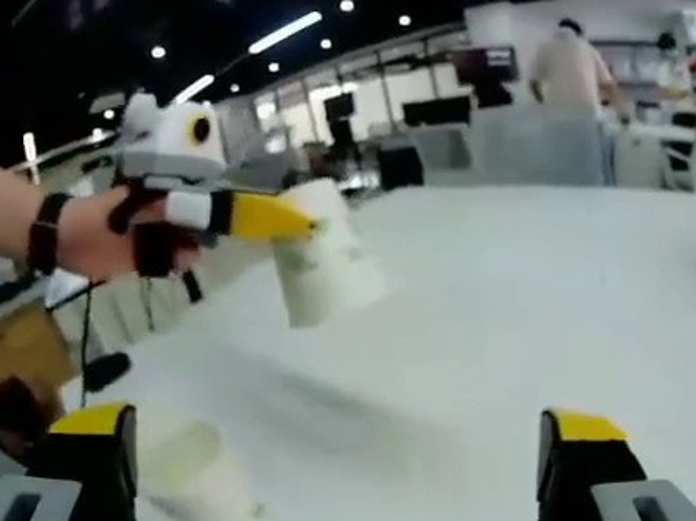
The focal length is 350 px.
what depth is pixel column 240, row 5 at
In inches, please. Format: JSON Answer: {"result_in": 127.6}
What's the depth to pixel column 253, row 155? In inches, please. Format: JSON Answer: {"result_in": 228.4}
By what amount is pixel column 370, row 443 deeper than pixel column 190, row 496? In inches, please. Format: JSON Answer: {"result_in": 5.6}
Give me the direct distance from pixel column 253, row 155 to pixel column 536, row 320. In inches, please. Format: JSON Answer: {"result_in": 236.9}
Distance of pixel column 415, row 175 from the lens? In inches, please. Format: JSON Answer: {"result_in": 169.2}
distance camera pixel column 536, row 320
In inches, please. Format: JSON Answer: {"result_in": 15.9}
